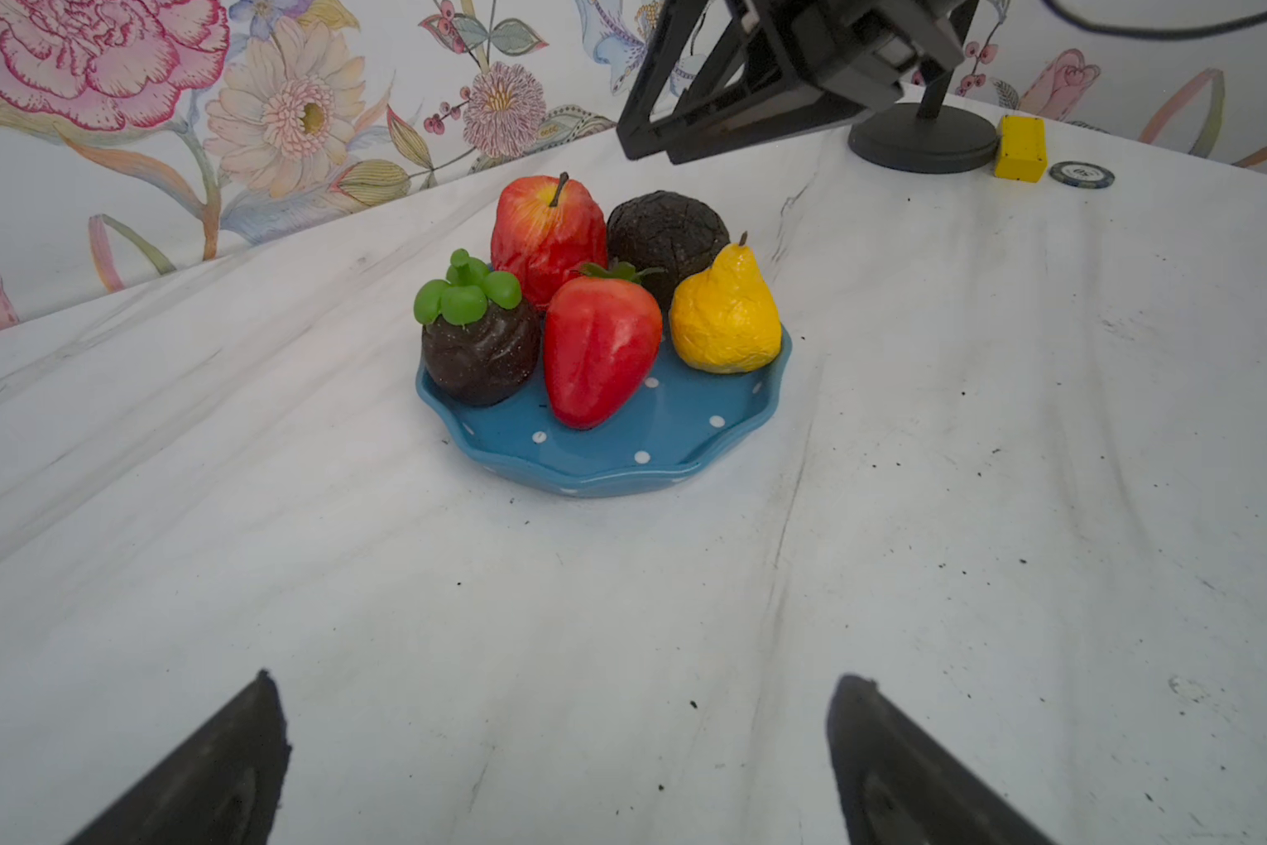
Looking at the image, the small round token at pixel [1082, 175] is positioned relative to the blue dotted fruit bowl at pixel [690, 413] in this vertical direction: up.
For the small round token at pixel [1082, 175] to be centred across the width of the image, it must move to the left.
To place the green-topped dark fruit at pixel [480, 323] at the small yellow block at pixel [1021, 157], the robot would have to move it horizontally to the right in the image.
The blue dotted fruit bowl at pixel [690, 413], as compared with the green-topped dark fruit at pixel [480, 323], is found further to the right in the image.
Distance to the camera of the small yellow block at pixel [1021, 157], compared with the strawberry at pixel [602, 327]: farther.
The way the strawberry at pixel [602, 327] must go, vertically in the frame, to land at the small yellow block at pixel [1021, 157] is up.
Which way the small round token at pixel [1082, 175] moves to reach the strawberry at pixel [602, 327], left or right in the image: left.
